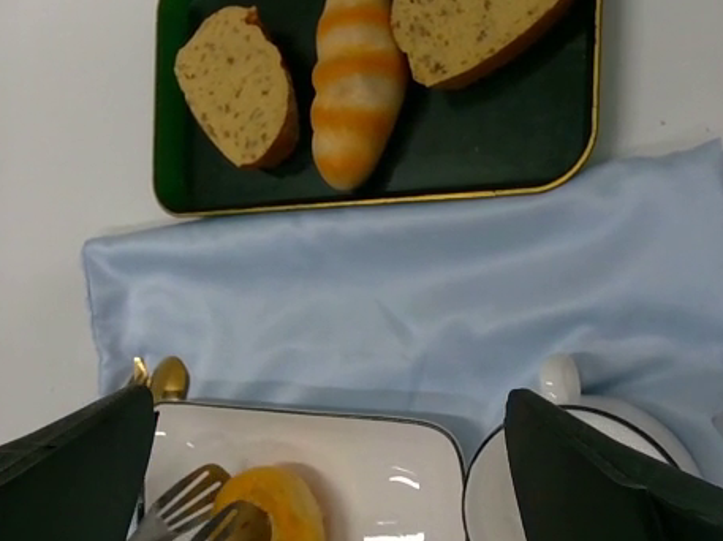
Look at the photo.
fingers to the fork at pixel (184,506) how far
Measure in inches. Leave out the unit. 12.1
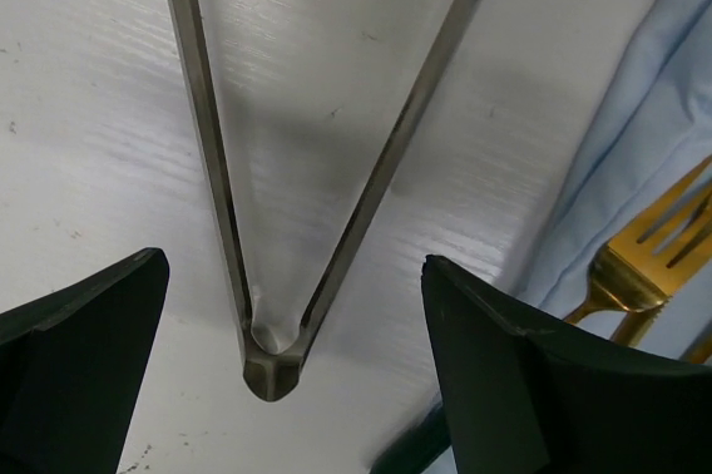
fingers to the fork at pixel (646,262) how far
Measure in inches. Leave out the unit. 4.6
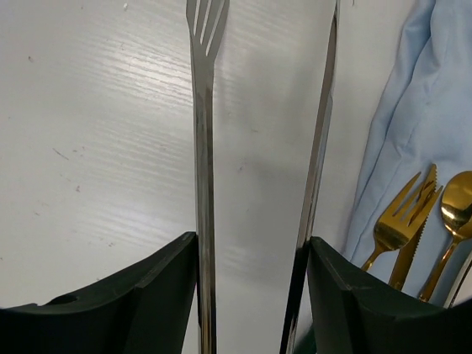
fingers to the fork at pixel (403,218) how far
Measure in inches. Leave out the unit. 4.9
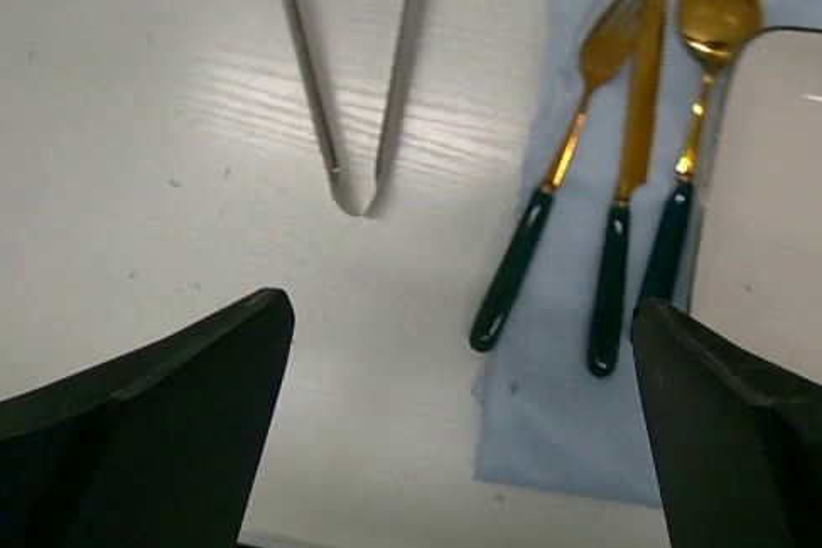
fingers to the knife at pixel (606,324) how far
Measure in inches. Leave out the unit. 6.9
